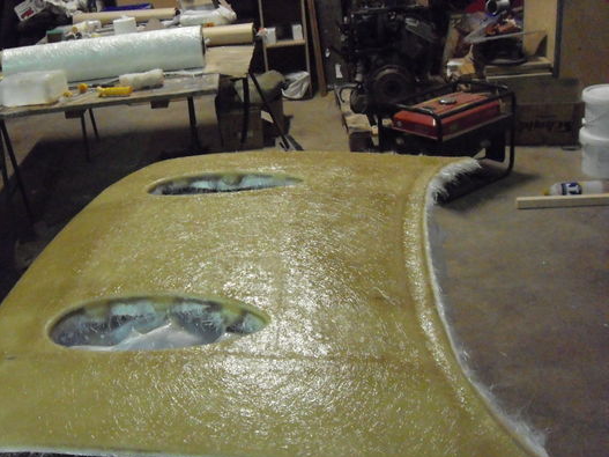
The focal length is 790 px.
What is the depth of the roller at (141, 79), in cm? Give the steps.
Endpoints: (119, 83), (164, 75)
True span ~ 22.0 cm
Span in pixels = sqrt((164 - 119)**2 + (83 - 75)**2) = 46 px
Distance from the camera = focal length * true span / span in pixels = 790 * 22.0 / 46 = 377.8 cm
